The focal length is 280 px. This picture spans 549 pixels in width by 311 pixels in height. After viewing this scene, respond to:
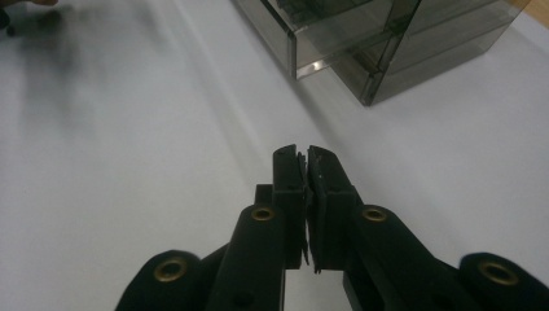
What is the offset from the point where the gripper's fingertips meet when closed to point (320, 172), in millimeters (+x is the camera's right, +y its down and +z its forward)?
(5, -1, -28)

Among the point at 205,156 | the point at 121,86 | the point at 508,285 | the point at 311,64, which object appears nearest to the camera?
the point at 508,285

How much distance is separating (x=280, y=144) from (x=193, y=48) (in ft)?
0.431

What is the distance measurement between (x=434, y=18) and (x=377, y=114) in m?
0.079

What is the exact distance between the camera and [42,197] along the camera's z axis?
0.646 ft

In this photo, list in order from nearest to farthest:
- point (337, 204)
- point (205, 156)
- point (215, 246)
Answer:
point (337, 204), point (215, 246), point (205, 156)

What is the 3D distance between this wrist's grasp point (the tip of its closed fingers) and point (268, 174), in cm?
9.3

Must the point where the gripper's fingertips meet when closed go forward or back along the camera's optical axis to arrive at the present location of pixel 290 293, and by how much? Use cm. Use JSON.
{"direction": "forward", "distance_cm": 5.6}

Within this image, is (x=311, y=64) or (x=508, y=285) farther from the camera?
(x=311, y=64)

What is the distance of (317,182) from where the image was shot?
0.082 m

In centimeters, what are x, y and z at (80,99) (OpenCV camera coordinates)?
(-16.4, -4.8, 23.7)

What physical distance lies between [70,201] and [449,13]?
0.911ft

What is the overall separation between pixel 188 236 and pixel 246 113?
4.09 inches

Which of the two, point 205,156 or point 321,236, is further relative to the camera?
point 205,156

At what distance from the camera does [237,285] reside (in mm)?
51

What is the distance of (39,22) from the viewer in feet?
0.921

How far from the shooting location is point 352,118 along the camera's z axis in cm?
22.7

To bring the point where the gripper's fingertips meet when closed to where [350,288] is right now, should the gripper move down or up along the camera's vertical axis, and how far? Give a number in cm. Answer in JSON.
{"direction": "down", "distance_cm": 2.8}

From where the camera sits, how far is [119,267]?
0.176 m

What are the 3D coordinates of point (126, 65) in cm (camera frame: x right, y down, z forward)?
(-13.4, -8.2, 25.4)

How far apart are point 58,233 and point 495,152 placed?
31.7 centimetres

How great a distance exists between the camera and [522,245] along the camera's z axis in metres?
0.181

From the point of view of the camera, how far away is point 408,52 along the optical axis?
185 millimetres

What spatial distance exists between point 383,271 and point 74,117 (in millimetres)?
259

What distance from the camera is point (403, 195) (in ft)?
0.646

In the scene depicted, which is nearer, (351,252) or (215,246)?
(351,252)

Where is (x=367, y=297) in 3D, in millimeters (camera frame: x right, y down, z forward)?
(21, 32, 64)
